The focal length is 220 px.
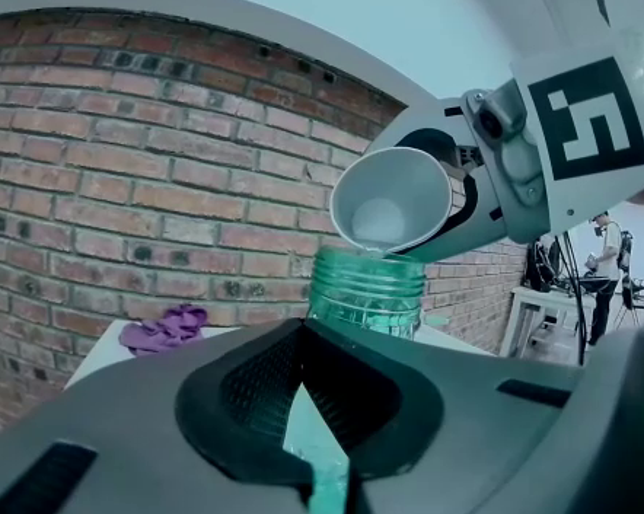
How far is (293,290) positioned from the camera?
532 mm

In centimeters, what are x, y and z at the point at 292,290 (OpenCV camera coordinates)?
(-7.0, 8.1, 53.1)

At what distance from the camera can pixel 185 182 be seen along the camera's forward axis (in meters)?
0.376

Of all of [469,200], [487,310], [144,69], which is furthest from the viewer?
[487,310]

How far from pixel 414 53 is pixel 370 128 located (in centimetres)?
26.4

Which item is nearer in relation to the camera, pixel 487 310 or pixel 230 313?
pixel 230 313

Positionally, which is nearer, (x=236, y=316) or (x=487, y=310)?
(x=236, y=316)

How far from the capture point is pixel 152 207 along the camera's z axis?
0.353 m

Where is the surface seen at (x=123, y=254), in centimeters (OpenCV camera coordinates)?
(-38.6, 1.1, 34.0)

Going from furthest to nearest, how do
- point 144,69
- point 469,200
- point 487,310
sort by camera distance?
1. point 487,310
2. point 144,69
3. point 469,200

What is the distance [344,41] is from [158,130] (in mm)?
450

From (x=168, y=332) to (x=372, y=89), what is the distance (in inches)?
31.95

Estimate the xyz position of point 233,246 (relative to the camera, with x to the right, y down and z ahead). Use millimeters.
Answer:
(-186, -18, 447)

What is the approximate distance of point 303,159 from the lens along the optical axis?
0.491 meters

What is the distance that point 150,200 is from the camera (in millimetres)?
349

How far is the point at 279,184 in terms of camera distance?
0.472m

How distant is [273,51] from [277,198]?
389 millimetres

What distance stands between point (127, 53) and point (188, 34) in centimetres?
15.1

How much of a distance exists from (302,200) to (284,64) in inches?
14.12

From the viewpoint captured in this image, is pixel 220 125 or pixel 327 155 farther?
pixel 327 155

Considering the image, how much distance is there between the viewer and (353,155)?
1.830 feet

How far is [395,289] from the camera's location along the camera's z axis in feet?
0.344

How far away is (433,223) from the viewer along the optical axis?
0.447ft
